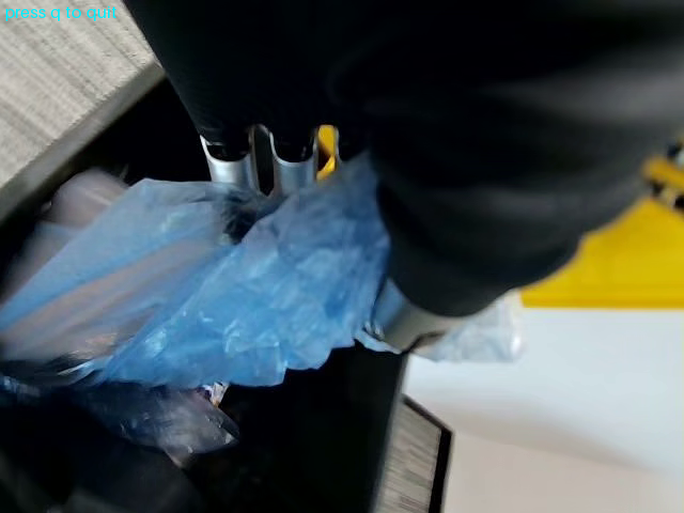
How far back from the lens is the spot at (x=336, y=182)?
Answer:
10.3 cm
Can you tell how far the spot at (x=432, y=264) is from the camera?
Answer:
6.1 cm
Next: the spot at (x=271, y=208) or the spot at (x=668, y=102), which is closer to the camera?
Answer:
The spot at (x=668, y=102)
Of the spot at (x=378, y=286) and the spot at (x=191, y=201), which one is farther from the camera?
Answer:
The spot at (x=191, y=201)
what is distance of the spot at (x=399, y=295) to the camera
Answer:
8.0 cm
